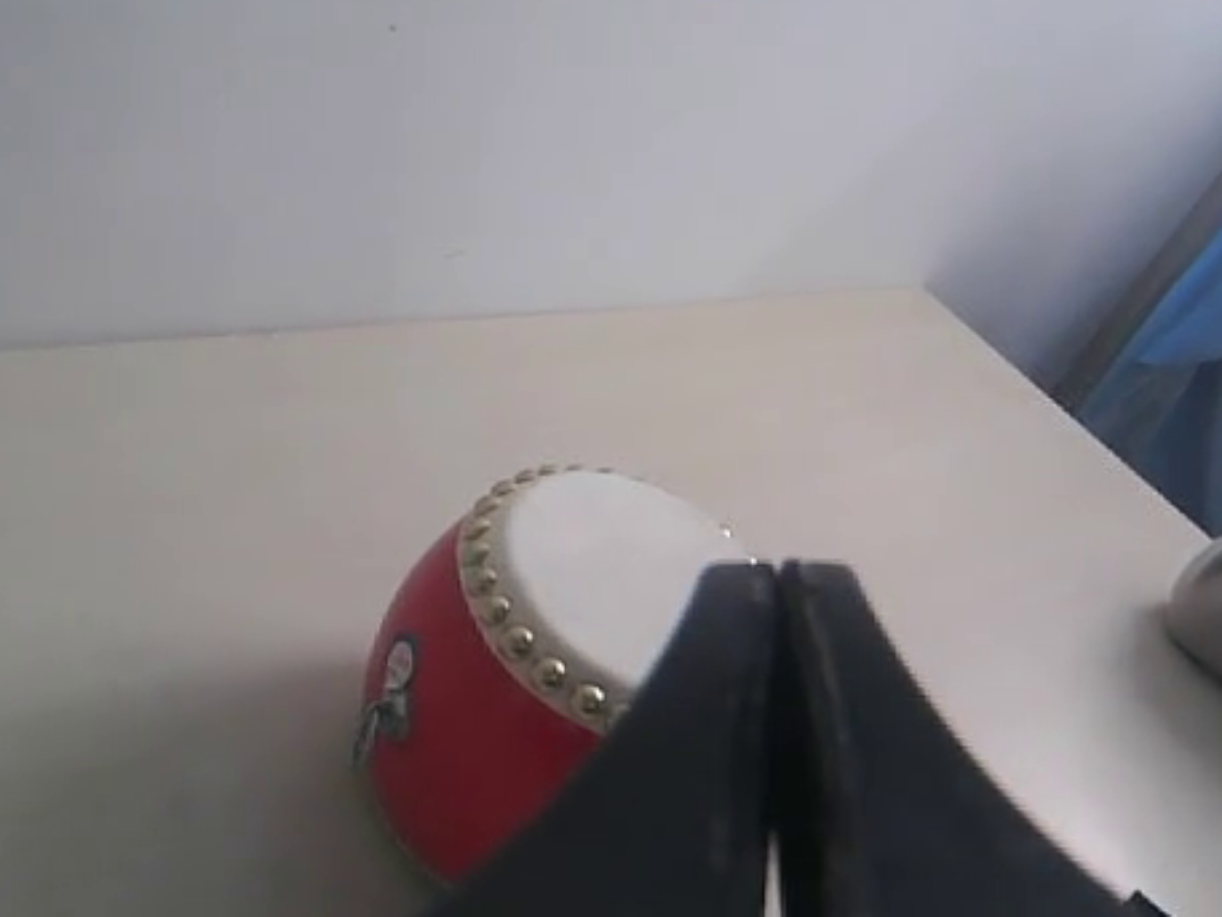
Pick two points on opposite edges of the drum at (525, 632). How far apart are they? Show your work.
Actual span ≈ 13.5 cm
Endpoints: (383, 816), (641, 482)
Span in pixels = sqrt((641 - 383)^2 + (816 - 482)^2) = 422 px
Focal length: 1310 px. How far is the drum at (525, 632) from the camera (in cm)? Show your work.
Depth = focal length * actual span / span in pixels = 1310 * 13.5 / 422 = 41.9 cm
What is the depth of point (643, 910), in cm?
6.6
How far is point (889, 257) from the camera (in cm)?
103.7
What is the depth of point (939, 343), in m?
1.04
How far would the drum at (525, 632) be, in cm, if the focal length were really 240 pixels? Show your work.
Depth = focal length * actual span / span in pixels = 240 * 13.5 / 422 = 7.7 cm
